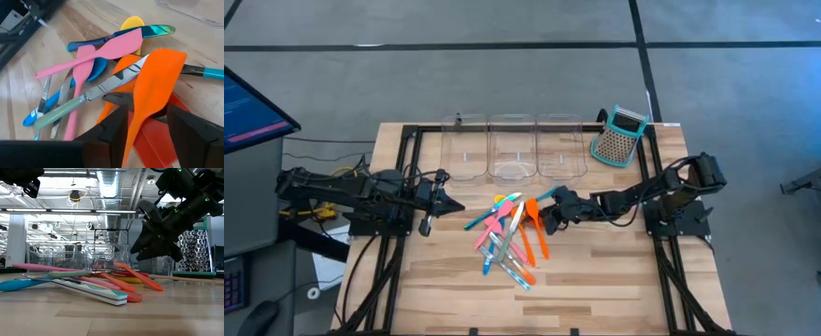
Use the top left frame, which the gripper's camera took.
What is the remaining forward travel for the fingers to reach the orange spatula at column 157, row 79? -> 4.0 cm
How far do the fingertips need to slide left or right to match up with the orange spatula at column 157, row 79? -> Right 1.1 cm
